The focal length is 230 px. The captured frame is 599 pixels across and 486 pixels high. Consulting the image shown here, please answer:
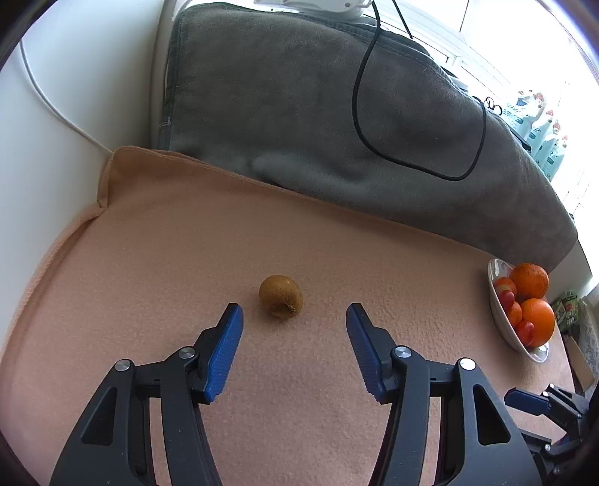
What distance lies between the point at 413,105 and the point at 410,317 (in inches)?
7.44

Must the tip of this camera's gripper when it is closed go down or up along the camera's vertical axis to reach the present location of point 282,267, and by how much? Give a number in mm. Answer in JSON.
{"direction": "up", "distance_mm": 20}

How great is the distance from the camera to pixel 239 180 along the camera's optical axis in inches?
8.62

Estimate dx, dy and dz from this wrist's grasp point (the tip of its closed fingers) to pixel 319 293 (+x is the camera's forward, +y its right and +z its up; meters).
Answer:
(0.041, 0.019, 0.001)

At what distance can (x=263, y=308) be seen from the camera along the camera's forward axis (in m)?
0.150

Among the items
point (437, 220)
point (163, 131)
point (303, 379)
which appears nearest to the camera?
point (303, 379)

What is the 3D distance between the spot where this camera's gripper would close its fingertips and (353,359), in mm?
58

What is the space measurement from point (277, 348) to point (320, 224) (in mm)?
131

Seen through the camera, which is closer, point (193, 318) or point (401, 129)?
point (193, 318)

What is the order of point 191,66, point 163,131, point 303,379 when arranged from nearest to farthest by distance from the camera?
1. point 303,379
2. point 191,66
3. point 163,131

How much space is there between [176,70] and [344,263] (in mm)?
254

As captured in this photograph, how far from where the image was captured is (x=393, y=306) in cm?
18.0

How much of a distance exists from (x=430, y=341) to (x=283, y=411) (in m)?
0.135

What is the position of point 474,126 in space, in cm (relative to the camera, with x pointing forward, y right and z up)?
(16.2, 19.1, 13.0)

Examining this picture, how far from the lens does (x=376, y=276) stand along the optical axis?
0.649ft

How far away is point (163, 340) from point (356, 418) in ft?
0.416

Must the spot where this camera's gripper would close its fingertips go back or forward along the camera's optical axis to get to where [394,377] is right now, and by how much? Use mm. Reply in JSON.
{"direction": "back", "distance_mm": 64}

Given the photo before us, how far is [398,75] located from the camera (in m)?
0.140

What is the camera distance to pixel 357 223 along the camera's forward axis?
0.792 feet

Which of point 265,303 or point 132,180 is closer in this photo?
point 265,303

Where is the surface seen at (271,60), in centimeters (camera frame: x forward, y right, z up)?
(15.5, -2.2, 16.9)

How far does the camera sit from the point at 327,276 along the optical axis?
0.603 ft

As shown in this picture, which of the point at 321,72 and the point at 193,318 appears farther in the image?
the point at 321,72

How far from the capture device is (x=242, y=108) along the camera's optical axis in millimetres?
190

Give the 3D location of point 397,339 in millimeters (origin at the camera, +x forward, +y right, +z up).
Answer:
(157, 80, -71)

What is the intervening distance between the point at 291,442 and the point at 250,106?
0.265 m

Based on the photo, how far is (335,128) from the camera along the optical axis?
0.190m
